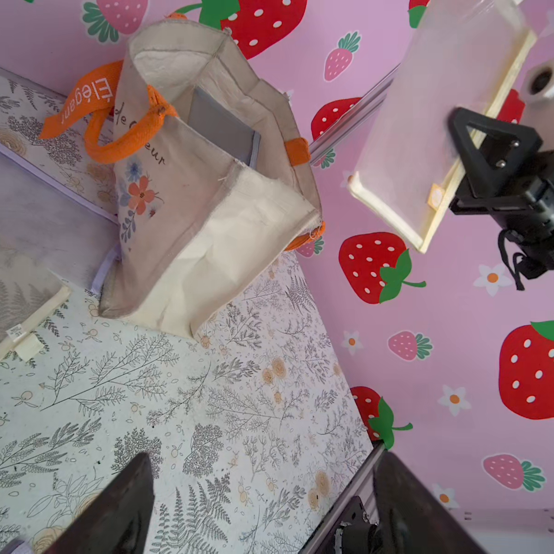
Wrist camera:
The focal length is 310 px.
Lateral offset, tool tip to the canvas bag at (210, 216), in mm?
About 59 mm left, I think.
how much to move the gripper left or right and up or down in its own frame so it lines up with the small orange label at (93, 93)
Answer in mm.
You'd move 207 mm left and 114 mm up.
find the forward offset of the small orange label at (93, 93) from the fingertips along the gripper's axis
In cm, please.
Estimated 36.0 cm.
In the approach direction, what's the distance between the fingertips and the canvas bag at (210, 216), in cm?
I'd say 24.4 cm.
